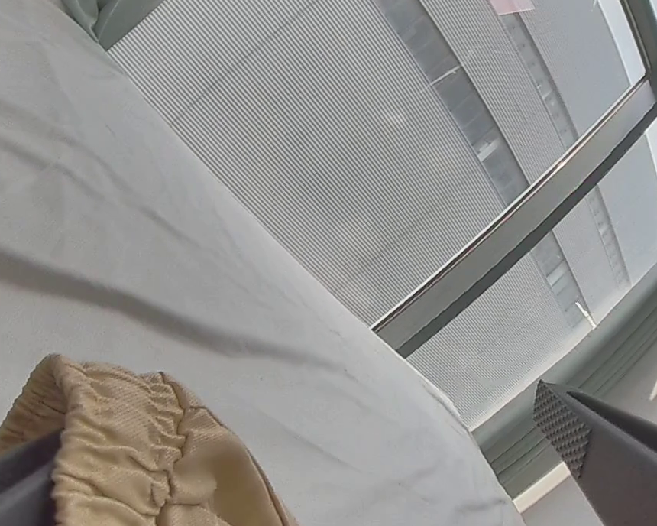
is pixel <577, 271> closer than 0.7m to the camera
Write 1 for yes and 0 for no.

0

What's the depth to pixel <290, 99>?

about 1.05m

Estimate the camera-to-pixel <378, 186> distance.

about 1.24m

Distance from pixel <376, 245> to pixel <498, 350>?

about 0.72m

